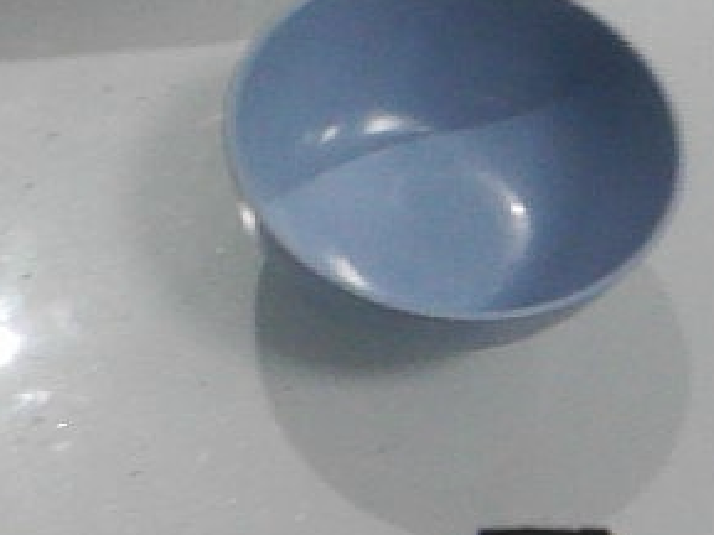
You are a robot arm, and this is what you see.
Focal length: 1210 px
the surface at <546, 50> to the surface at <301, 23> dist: 3.2 in
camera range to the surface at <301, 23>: 15.5 in
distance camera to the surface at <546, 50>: 16.3 in
